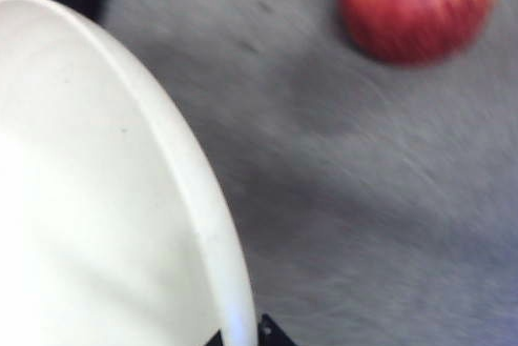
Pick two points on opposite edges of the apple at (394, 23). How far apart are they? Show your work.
Actual size ≈ 5.9 cm
Opposite edges: (345, 23), (483, 23)
Apparent size = 483 − 345 = 138 px
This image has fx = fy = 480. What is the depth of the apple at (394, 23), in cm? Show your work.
Depth = focal length × actual size ÷ apparent size = 480 × 5.9 ÷ 138 = 20.5 cm
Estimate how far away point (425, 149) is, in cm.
24.8
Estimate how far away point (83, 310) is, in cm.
19.6
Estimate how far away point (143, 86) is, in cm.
10.8
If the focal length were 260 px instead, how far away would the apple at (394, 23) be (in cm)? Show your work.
Depth = focal length × actual size ÷ apparent size = 260 × 5.9 ÷ 138 = 11.1 cm
